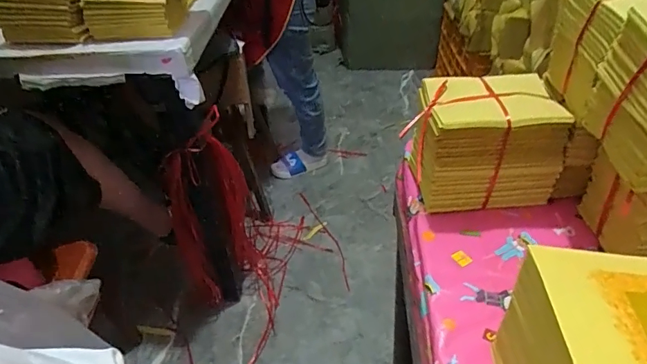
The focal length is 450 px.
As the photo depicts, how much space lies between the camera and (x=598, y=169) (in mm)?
558

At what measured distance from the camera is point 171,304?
1.38m

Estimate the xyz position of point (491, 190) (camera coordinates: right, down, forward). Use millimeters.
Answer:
(217, 11, 583)

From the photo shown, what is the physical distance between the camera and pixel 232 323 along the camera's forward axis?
4.357 feet

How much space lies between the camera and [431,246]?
56.2 cm

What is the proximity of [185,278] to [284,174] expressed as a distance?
2.100ft

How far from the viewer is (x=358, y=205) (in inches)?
65.73

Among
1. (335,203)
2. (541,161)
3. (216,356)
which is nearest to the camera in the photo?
(541,161)

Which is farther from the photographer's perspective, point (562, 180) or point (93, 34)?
point (93, 34)

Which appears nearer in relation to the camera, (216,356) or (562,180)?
(562,180)

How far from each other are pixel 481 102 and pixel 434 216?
15.5 centimetres

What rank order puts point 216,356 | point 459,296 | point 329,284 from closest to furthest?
point 459,296, point 216,356, point 329,284

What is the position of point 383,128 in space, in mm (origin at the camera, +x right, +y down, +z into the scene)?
(267, -238, 2004)

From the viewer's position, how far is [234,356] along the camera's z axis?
4.047ft

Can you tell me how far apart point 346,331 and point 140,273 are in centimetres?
62.2

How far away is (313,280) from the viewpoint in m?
1.46

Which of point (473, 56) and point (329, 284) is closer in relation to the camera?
point (329, 284)

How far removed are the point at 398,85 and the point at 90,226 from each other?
5.195ft

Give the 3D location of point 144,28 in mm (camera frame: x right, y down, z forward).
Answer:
(-401, -343, 1007)

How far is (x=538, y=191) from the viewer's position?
59.2cm

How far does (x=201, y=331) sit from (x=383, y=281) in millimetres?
569

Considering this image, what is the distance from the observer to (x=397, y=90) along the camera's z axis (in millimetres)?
2268

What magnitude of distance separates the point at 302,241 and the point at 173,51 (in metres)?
0.85
